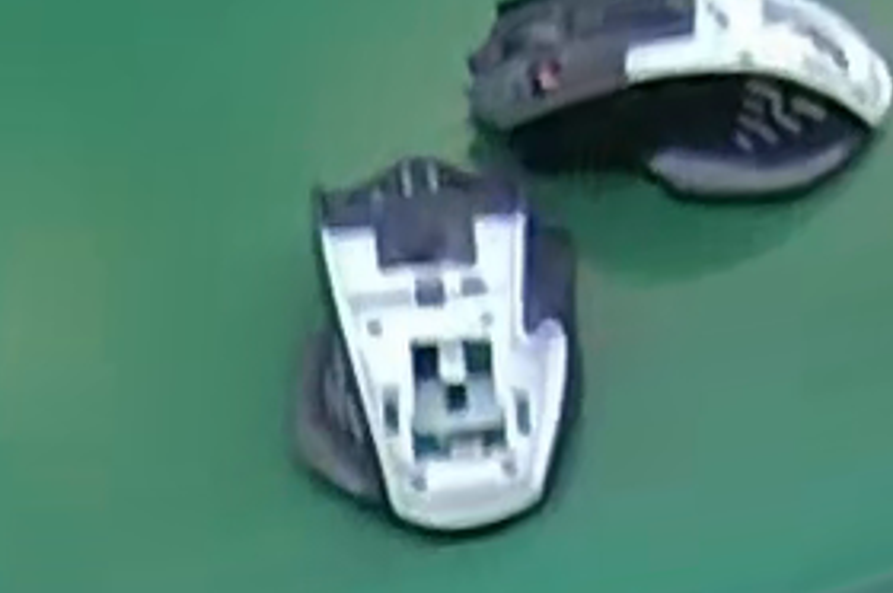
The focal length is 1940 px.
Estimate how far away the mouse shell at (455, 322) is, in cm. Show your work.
Endpoints: (436, 158), (436, 534)
True size ≈ 9.8 cm
Size in pixels = 534 - 158 = 376 px
Depth = focal length · true size / size in pixels = 1940 · 9.8 / 376 = 50.6 cm
